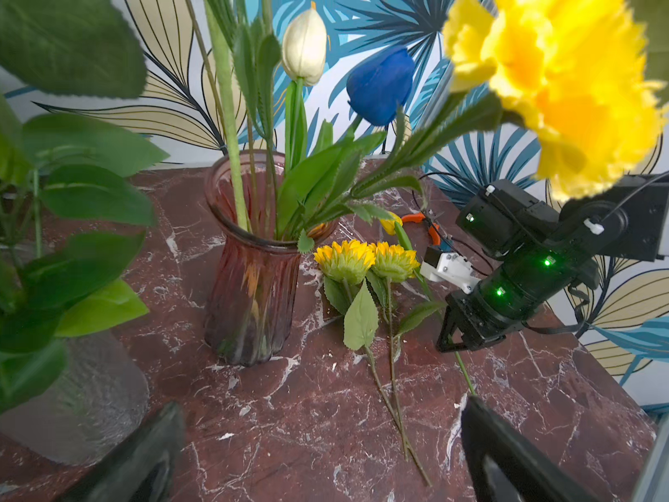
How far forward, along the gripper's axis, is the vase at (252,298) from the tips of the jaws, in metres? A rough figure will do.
0.14 metres
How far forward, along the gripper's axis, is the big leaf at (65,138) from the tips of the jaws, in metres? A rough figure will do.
0.09 metres
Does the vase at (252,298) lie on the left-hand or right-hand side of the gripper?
left
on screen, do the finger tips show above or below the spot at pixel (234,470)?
above
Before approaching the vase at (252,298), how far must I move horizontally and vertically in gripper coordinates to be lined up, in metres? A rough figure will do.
left: 0.06 metres, down: 0.06 metres
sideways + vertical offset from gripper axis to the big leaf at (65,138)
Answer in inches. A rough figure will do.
left: 5 inches, up: 3 inches
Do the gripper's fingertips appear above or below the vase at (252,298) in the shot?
below
